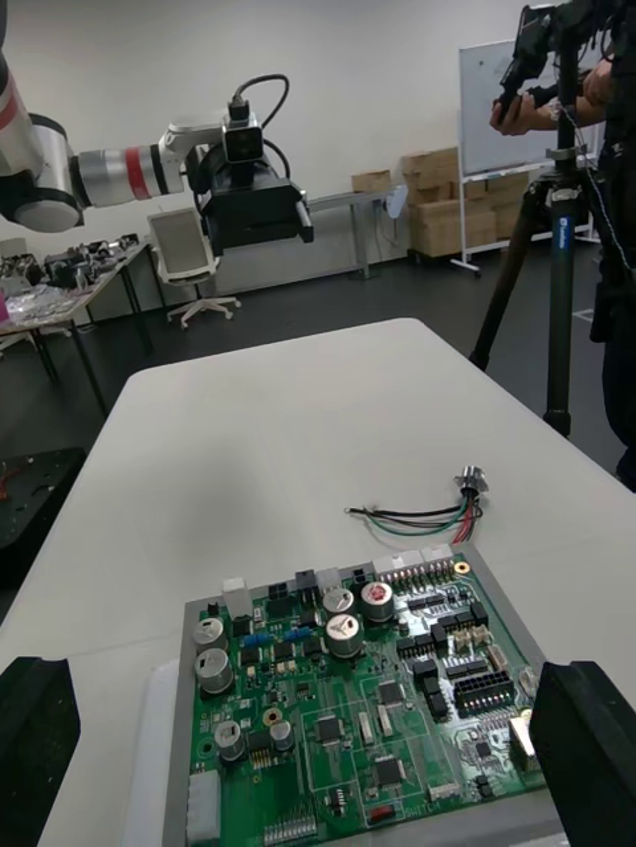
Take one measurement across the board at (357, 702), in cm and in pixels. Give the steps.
Real span ≈ 17.6 cm
Opposite edges: (190, 734), (536, 669)
Span in the image = √((536 − 190)² + (734 − 669)²) = 352 px
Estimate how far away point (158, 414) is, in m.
1.020
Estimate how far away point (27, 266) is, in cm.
311.9
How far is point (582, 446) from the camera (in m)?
1.878
